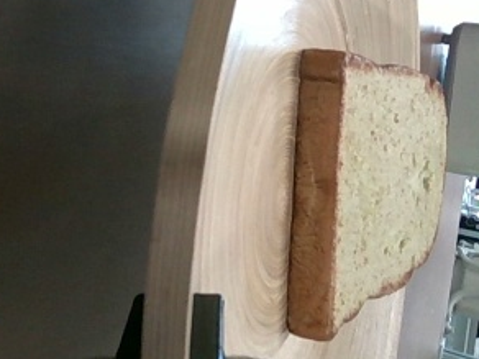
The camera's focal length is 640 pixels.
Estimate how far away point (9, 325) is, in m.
0.217
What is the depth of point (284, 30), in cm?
21.6
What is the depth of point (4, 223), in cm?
21.0
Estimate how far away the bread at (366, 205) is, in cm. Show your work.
True span ~ 9.8 cm
Opposite edges: (361, 308), (374, 62)
Span in pixels = sqrt((374 - 361)**2 + (308 - 62)**2) = 246 px
Depth = focal length * true span / span in pixels = 640 * 9.8 / 246 = 25.5 cm
